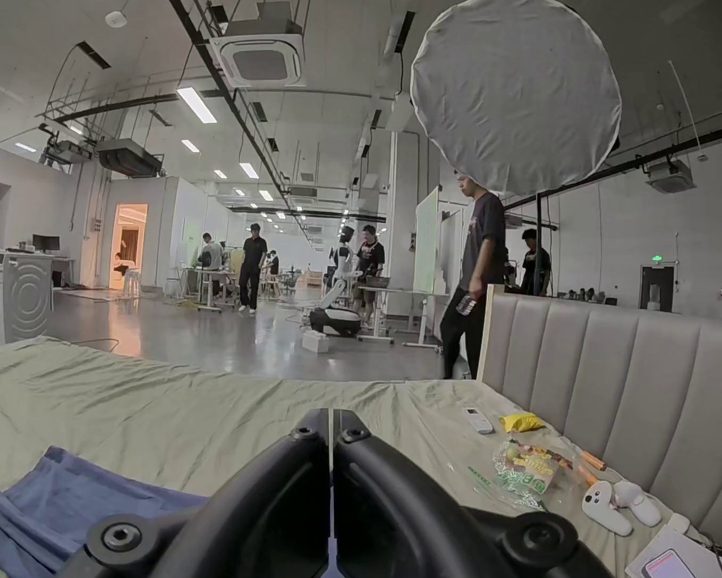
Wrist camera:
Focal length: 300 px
The z-distance from the camera to the point at (431, 38) is 0.87 m.
The distance between the lens and the point at (201, 136) is 6.46 m.
The range from the camera to the point at (205, 317) is 4.55 m.
Looking through the camera, the point at (439, 73) is about 0.96 m away.
The point at (223, 465) sits 0.47 m from the camera.
Comparing the point at (557, 467) with the point at (393, 217), the object at greater depth is the point at (393, 217).
The distance of the point at (393, 217) from the point at (223, 465) is about 5.91 m.
